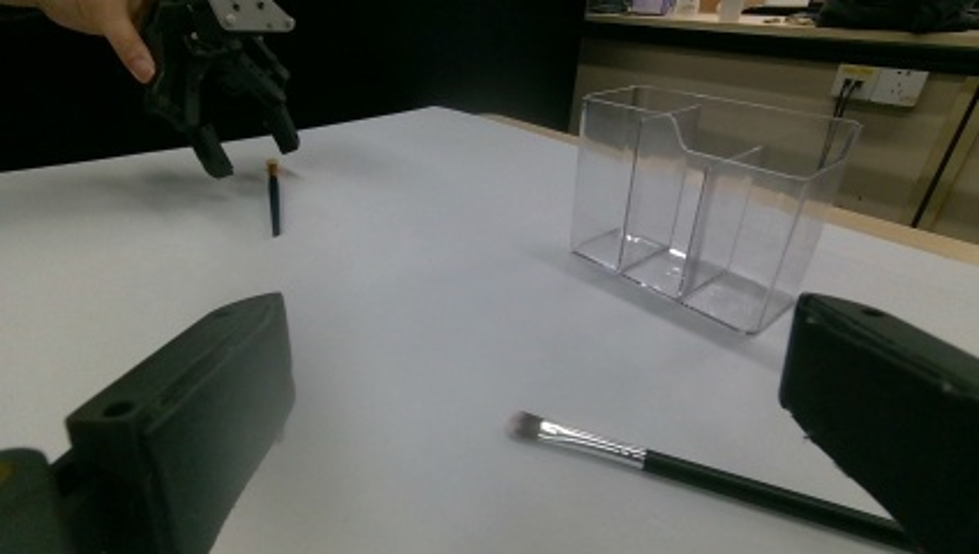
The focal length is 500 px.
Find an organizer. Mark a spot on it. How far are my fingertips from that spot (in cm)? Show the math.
Where the fingertips would meet: at (528, 305), depth ~ 11.2 cm
Organizer: at (712, 171), depth ~ 23.7 cm
Forward = object depth - fingertip depth = 23.7 - 11.2 = 12.5 cm
Right of the fingertips ~ 9.7 cm
Down from the fingertips ~ -5.6 cm
Straight-line distance = sqrt(forward**2 + right**2 + down**2) = sqrt(12.5**2 + 9.7**2 + (-5.6)**2) = 16.8 cm
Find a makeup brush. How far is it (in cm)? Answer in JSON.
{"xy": [532, 428], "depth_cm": 19.9}
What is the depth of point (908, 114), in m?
1.159
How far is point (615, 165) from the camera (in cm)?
28.1
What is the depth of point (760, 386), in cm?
22.1
